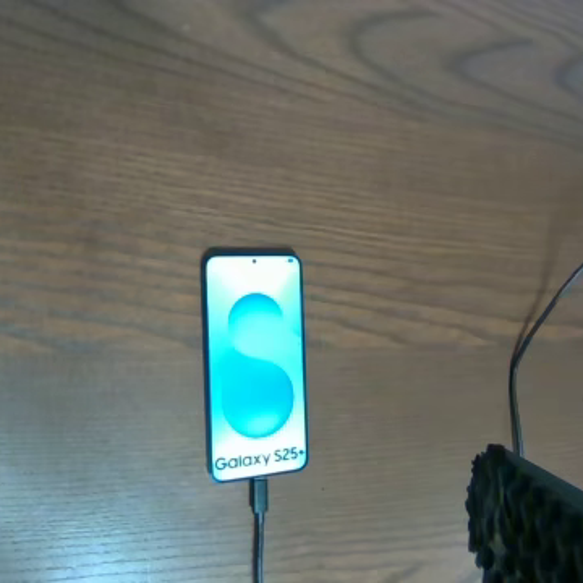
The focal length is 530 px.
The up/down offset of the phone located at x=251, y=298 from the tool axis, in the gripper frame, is 0.096 m down.
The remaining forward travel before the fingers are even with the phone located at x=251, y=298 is 0.261 m.
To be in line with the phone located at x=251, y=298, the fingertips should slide 0.018 m to the right.
